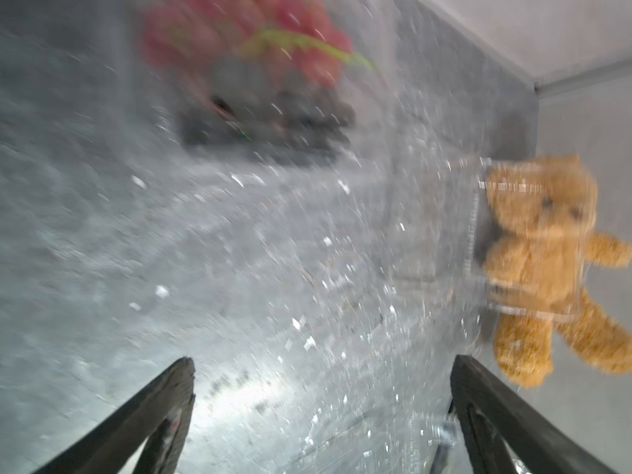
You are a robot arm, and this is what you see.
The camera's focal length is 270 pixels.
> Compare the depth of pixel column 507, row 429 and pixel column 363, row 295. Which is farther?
pixel column 363, row 295
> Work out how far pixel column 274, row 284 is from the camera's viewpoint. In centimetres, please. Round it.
23
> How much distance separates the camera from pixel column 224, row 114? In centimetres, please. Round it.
19
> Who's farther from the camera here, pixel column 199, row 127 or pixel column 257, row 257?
pixel column 257, row 257
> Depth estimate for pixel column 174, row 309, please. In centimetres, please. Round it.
19
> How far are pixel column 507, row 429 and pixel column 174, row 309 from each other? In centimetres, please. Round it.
19
